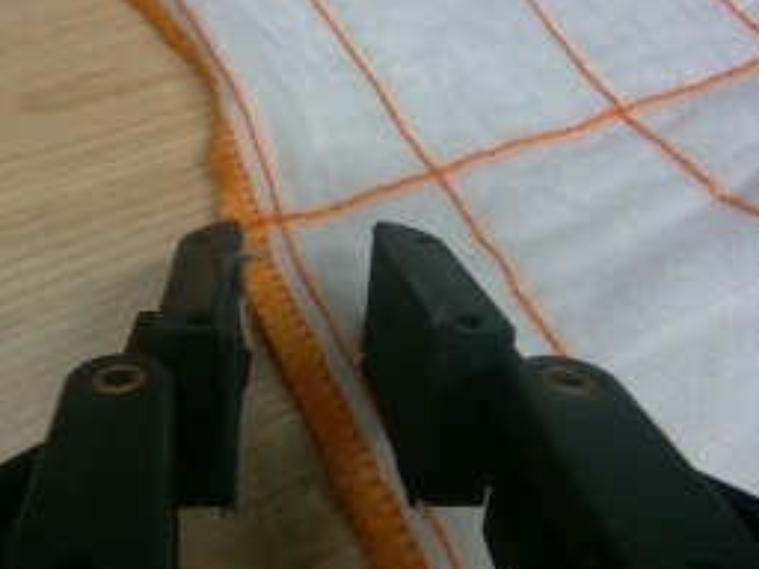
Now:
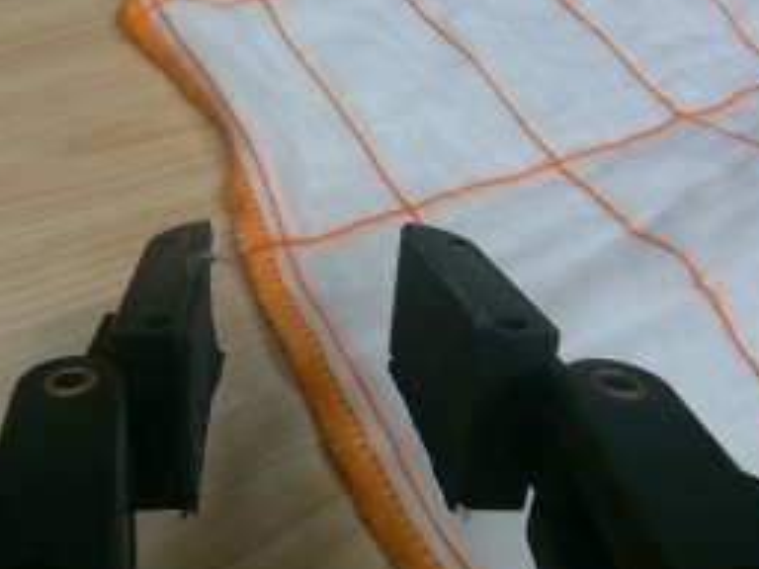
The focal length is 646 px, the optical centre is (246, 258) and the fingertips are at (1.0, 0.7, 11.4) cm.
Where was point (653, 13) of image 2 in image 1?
out of view
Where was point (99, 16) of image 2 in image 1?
out of view
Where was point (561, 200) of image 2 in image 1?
[628, 158]
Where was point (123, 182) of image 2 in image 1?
[86, 146]
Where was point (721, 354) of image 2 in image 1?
out of view
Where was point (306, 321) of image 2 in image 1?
[302, 317]
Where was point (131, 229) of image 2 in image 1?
[95, 205]
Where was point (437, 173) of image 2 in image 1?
[471, 127]
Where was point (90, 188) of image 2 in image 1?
[47, 154]
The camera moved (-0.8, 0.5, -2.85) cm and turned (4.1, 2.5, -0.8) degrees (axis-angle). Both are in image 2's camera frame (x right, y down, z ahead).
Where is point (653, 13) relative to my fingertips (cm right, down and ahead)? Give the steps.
Same point in image 1: out of view, so can't triangulate
Depth by eye ≈ 20.8 cm
Right of the camera ≈ 13.3 cm
Down from the camera ≈ -8.0 cm
Offset = (right, down, depth) − fingertips = (13.3, -8.0, 20.8) − (1.0, 0.7, 11.4) = (12.3, -8.7, 9.4) cm
Between the fingers? no
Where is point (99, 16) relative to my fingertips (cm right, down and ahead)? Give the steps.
Same point in image 1: out of view, so can't triangulate
Depth by eye ≈ 19.4 cm
Right of the camera = (x − centre x) × depth ÷ focal length = (99 − 246) × 19.4 ÷ 646 = -4.4 cm
Down from the camera = (y − centre y) × depth ÷ focal length = (16 − 258) × 19.4 ÷ 646 = -7.3 cm
Offset = (right, down, depth) − fingertips = (-4.4, -7.3, 19.4) − (1.0, 0.7, 11.4) = (-5.4, -8.0, 8.0) cm
Between the fingers? no
